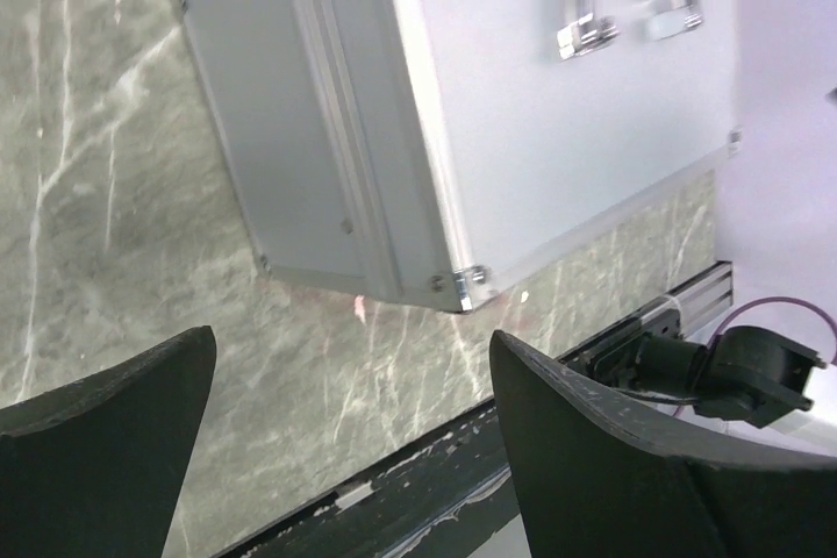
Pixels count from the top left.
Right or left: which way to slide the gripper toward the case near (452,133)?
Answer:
right
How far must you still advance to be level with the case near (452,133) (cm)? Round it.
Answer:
5
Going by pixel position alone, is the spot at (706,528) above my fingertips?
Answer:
no
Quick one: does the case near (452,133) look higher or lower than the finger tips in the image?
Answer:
higher
